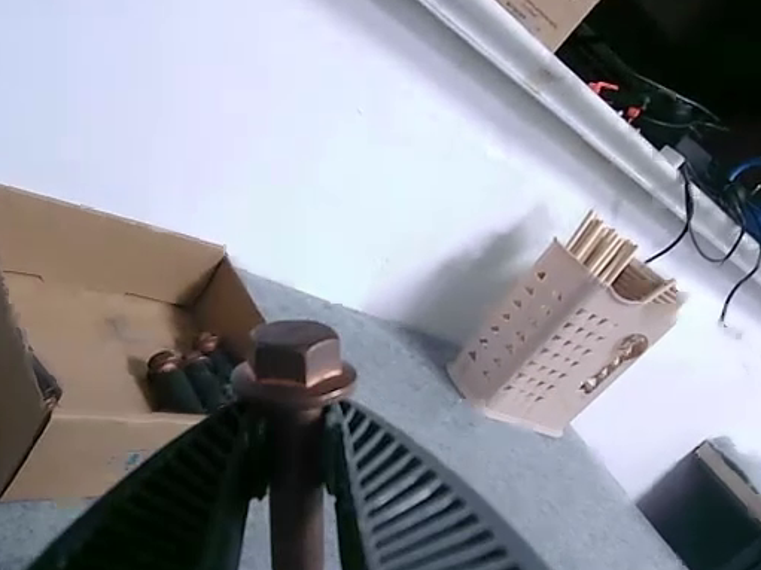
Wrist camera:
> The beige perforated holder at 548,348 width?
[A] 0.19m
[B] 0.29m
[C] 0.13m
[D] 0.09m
[A]
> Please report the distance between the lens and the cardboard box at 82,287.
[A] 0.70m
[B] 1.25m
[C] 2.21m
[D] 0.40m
[D]
